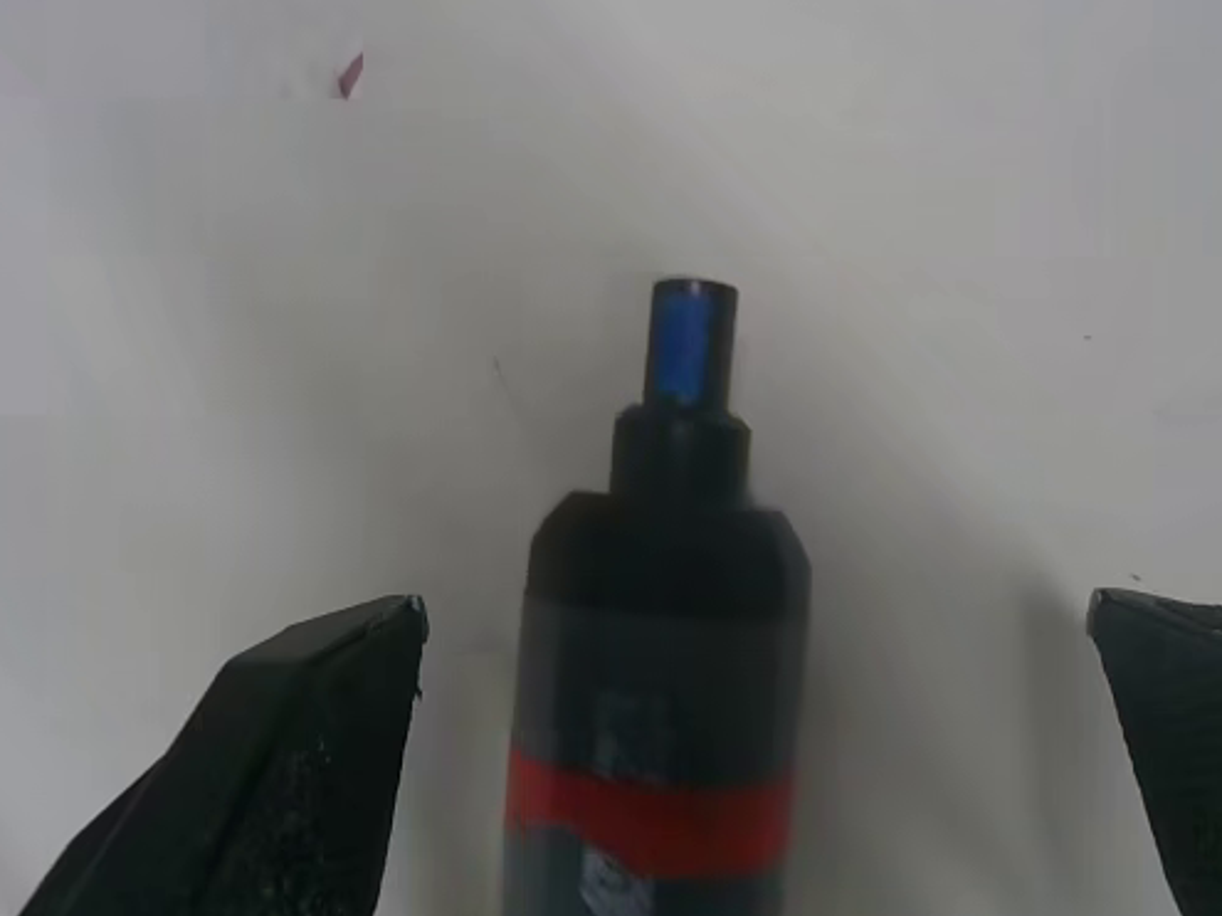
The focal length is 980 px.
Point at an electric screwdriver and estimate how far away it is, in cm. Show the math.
Location: (655, 759)
Opposite edges: (514, 701), (801, 704)
Size in the image = √((801 − 514)² + (704 − 701)²) = 287 px
Physical size ≈ 3.2 cm
Depth = focal length × physical size / size in the image = 980 × 3.2 / 287 = 10.9 cm
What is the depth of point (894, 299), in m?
0.123
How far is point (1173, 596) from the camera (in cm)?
12.1
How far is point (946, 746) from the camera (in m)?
0.124
